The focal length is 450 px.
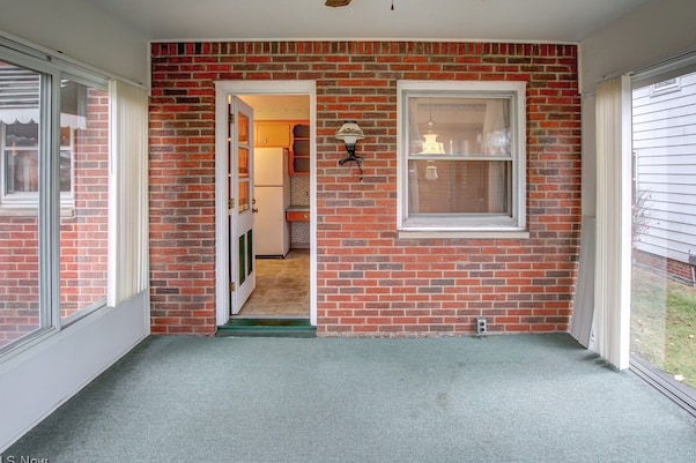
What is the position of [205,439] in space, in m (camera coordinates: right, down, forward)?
(-0.73, 1.07, 2.32)

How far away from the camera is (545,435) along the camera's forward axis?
232 cm

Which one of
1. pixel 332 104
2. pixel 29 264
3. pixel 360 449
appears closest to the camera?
pixel 360 449

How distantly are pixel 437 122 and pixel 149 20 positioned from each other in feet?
7.81

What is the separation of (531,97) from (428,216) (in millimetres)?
1310

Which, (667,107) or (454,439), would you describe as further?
(667,107)

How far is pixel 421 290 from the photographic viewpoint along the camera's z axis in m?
3.81

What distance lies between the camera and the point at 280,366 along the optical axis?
3237mm

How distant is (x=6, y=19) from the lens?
2274mm

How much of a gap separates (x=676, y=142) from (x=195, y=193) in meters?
3.49

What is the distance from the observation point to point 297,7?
3034 mm

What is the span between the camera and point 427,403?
2674mm

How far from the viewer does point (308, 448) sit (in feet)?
7.32

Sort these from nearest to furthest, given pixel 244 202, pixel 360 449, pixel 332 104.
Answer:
1. pixel 360 449
2. pixel 332 104
3. pixel 244 202

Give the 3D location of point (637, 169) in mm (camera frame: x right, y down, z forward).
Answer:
(2009, -433, 3084)

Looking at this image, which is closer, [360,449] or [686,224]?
[360,449]

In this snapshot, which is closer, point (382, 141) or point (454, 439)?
point (454, 439)

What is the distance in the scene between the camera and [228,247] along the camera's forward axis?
409 cm

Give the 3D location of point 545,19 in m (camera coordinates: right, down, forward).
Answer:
(1.42, -1.53, 3.21)

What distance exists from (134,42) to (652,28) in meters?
3.69

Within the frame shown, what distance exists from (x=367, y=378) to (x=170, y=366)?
141cm

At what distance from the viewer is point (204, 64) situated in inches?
147

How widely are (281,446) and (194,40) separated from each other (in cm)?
317
